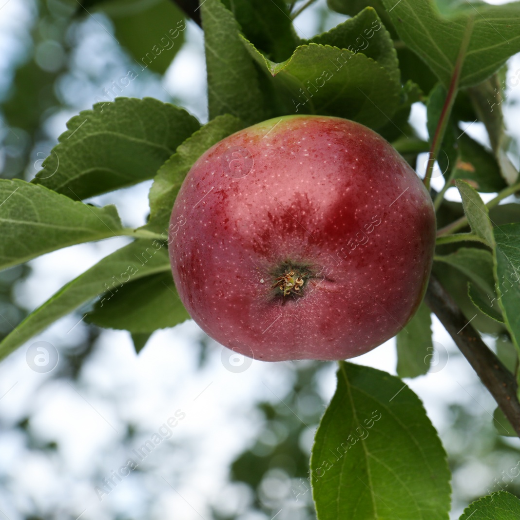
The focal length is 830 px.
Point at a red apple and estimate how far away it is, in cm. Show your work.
Position in the image: (303, 239)
Opposite edges: (169, 249), (434, 230)
Apparent size = sqrt((434 - 169)**2 + (249 - 230)**2) = 266 px
Physical size ~ 7.3 cm
Distance = focal length * physical size / apparent size = 830 * 7.3 / 266 = 22.8 cm
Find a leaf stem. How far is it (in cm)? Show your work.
Position in the image: (448, 102)
Opposite edges: (424, 186), (473, 16)
Apparent size = sqrt((473 - 424)**2 + (186 - 16)**2) = 177 px
Physical size ~ 5.7 cm
Distance = focal length * physical size / apparent size = 830 * 5.7 / 177 = 26.7 cm
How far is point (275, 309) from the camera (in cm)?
23.4
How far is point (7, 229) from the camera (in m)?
0.251
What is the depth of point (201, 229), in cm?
22.7
